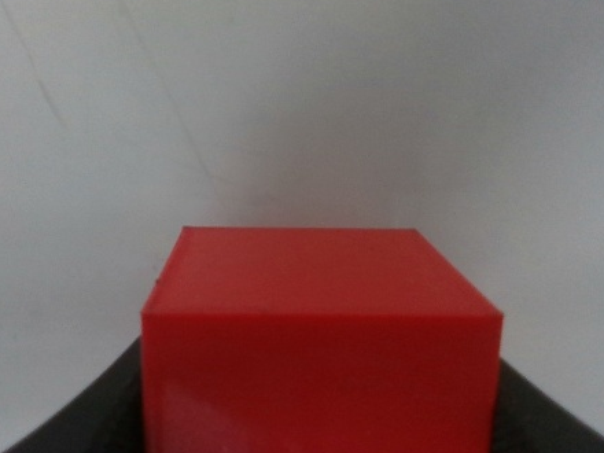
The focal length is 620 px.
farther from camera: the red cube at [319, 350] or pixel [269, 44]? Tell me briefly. I think pixel [269, 44].
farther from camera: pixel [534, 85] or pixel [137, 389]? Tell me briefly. I think pixel [534, 85].
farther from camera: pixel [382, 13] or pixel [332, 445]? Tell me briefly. I think pixel [382, 13].
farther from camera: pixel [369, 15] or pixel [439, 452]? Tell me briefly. I think pixel [369, 15].
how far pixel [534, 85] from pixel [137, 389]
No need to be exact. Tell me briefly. The distance is about 11cm.
